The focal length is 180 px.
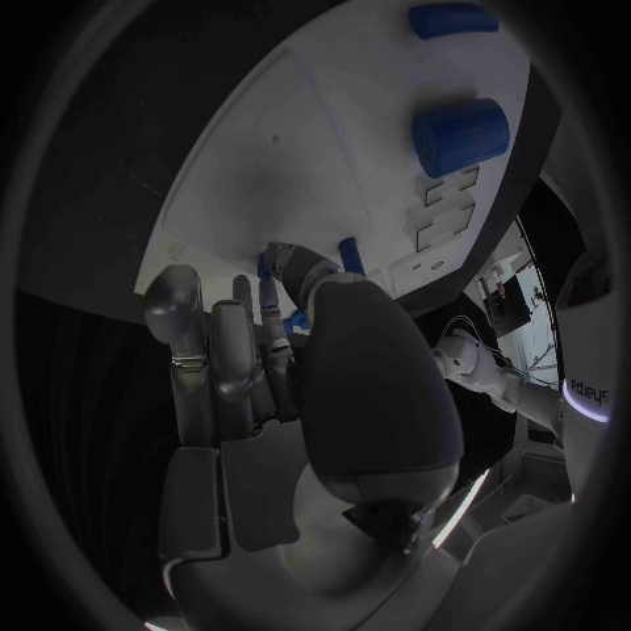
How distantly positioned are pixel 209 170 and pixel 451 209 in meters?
0.190

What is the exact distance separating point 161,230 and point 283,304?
0.166 metres

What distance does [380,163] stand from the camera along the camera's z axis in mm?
98

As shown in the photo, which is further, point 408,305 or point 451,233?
point 408,305

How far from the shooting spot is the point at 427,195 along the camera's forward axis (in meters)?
0.111

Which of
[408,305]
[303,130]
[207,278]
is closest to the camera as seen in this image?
[303,130]

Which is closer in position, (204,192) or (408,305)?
(204,192)

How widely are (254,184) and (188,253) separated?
0.251 feet

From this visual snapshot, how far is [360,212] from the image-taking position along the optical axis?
0.121 metres

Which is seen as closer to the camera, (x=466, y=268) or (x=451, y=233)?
(x=451, y=233)

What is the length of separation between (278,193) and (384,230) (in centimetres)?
11.5

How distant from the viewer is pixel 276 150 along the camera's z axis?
0.231 ft

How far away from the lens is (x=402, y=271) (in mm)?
236

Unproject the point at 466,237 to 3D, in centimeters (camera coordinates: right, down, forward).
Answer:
(22.4, -9.0, 18.9)

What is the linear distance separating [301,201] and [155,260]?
0.402 ft

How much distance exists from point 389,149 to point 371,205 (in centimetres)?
4.4

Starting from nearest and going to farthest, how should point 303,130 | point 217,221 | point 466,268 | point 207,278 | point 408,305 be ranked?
point 303,130 → point 217,221 → point 207,278 → point 466,268 → point 408,305

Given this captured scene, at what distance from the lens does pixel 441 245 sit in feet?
0.625

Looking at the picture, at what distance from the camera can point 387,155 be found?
0.304 feet

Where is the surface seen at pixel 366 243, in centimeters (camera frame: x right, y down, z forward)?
(5.1, -5.3, 15.7)

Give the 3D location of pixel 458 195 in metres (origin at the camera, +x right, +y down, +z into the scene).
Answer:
(0.130, -0.085, 0.111)

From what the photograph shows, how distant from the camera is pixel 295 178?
8.7 cm

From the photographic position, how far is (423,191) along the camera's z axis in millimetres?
112
